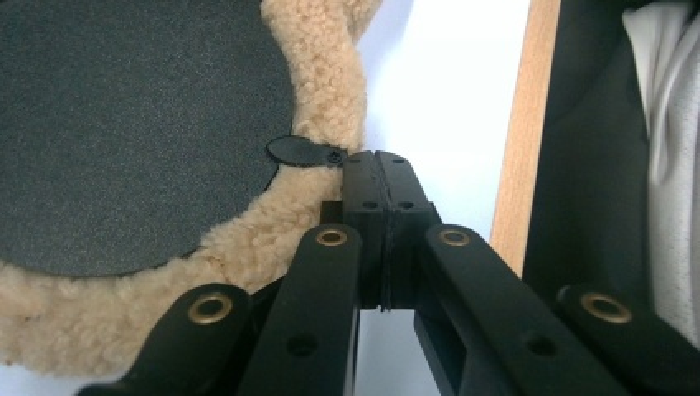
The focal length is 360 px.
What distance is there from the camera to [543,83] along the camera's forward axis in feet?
0.549

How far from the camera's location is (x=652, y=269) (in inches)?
6.82

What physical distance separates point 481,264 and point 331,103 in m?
0.073

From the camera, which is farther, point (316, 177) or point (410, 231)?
point (316, 177)

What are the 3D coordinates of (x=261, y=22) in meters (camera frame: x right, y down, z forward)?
(-0.033, -0.065, 0.132)

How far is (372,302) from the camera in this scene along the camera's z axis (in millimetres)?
89

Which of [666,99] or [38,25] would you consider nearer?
[38,25]

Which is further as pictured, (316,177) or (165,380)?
(316,177)

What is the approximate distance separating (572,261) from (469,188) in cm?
9.9

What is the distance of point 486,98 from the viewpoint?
142mm

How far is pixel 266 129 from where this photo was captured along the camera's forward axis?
4.87 inches

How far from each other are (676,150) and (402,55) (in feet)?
0.499

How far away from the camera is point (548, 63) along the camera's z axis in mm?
170

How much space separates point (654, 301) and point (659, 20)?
0.156m

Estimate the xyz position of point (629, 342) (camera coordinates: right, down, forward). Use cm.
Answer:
(4.3, 2.2, 5.5)

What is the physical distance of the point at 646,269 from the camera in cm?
17.7

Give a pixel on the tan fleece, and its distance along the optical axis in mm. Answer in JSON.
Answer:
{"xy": [319, 75], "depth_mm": 121}

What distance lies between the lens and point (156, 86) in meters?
0.120
